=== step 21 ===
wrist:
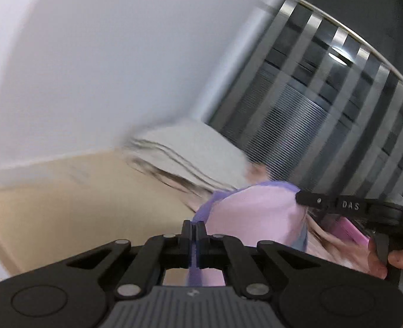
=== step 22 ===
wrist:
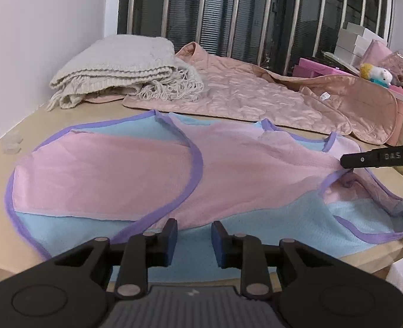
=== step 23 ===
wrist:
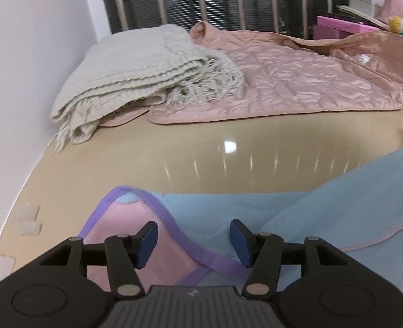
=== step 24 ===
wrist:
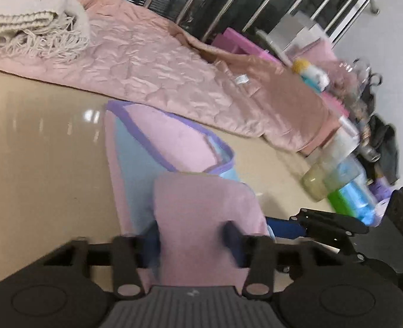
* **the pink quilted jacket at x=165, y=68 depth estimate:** 409 mm.
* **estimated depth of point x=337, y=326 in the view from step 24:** 34 mm.
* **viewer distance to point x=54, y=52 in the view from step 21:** 204 mm.
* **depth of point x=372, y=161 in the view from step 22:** 193 mm.
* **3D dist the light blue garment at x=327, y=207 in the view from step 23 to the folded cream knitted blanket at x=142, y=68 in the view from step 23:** 319 mm.
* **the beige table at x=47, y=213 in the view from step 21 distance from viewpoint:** 190 mm.
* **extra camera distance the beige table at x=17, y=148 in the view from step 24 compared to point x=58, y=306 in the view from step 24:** 103 mm.
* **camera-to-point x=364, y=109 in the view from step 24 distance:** 680 mm.
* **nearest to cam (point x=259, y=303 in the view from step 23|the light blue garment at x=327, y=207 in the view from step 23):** Point x=259, y=303 in the view from step 23.
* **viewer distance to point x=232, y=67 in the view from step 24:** 622 mm.
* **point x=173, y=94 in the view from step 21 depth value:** 590 mm.
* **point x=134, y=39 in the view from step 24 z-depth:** 461 mm.
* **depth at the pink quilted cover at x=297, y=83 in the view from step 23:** 369 mm.
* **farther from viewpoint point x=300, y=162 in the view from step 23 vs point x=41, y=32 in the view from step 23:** Point x=41, y=32 in the view from step 23.
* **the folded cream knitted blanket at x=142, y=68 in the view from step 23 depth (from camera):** 323 mm.
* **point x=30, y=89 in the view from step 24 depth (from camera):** 193 mm.
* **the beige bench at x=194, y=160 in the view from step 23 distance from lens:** 246 mm.
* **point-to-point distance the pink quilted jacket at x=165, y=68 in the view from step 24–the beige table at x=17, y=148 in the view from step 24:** 331 mm.
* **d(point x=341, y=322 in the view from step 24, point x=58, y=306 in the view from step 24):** 72 mm.
